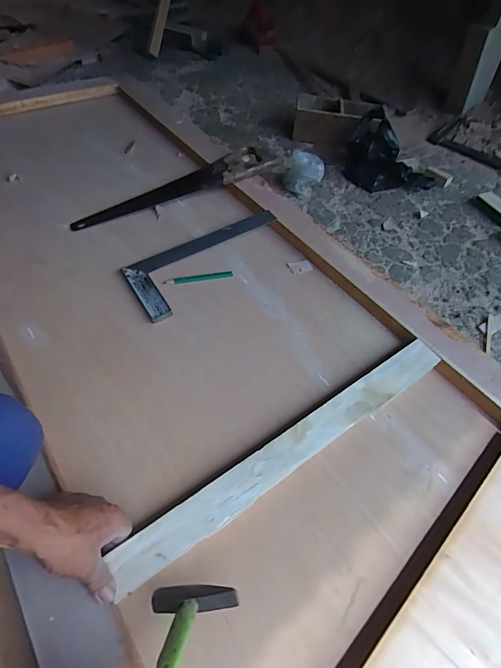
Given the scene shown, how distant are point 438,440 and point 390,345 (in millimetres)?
176

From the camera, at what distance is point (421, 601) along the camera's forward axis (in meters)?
0.435

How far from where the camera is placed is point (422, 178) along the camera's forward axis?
116.3 cm

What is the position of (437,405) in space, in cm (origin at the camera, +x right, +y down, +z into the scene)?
(30.7, 11.7, 63.2)

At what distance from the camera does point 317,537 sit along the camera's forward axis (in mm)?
497

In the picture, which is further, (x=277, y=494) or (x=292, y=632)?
(x=277, y=494)

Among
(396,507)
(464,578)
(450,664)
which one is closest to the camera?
(450,664)

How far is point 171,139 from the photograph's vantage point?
43.73 inches

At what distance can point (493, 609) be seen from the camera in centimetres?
43.7

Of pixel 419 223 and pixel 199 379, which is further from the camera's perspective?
pixel 419 223

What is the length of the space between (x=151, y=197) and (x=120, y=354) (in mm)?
436

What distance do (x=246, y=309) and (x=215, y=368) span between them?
14.3cm

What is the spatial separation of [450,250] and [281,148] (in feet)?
2.112

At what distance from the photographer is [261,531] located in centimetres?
49.4

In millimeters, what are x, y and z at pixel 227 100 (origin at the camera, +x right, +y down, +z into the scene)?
(-88, -900, 1483)

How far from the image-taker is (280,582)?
0.463m

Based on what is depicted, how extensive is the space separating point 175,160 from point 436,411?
915mm

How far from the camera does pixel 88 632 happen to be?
0.401m

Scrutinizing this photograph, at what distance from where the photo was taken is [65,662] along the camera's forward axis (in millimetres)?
388

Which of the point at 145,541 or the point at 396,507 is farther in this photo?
the point at 396,507

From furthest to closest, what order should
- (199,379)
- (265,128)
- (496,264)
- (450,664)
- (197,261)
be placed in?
(265,128) → (496,264) → (197,261) → (199,379) → (450,664)

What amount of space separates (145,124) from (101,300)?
702mm

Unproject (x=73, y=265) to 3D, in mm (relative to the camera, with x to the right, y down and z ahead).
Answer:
(-366, -142, 796)
